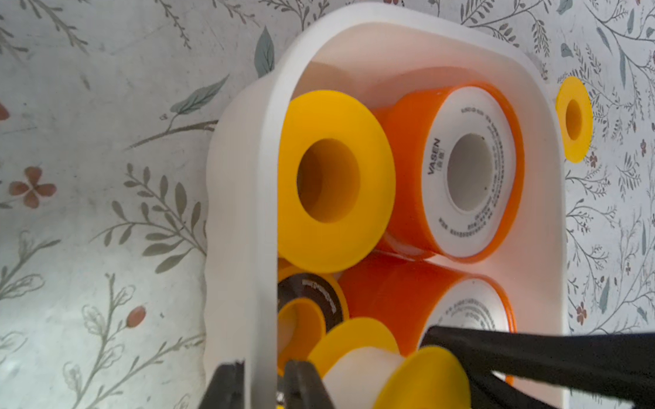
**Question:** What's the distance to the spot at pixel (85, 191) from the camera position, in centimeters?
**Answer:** Close to 12.7cm.

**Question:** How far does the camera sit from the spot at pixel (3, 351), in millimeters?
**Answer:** The camera is 117mm from the spot at pixel (3, 351).

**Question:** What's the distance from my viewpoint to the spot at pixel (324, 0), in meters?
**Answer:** Its depth is about 0.184m.

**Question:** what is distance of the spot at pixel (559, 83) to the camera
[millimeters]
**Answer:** Approximately 347mm.

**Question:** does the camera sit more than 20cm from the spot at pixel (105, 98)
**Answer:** nope

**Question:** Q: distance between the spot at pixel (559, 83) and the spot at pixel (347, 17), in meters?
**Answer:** They're about 0.301m apart.

